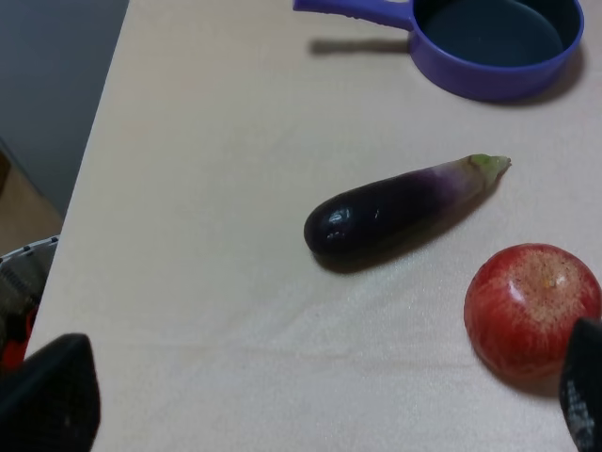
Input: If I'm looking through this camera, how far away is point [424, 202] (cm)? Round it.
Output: 39 centimetres
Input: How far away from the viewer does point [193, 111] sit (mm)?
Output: 491 millimetres
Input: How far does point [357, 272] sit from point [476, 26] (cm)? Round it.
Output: 25 centimetres
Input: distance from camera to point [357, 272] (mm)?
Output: 412 millimetres
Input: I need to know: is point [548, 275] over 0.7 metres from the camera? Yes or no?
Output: no
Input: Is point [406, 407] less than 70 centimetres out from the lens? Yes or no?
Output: yes
